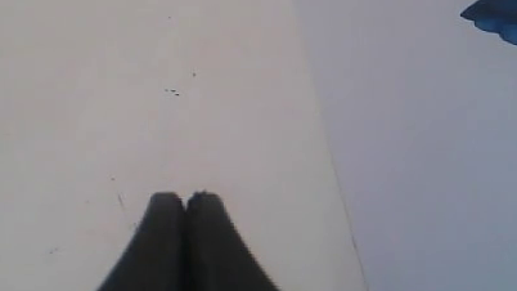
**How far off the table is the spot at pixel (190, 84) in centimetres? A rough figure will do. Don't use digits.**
Zero centimetres

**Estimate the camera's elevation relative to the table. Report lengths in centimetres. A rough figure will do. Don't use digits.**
Twenty-three centimetres

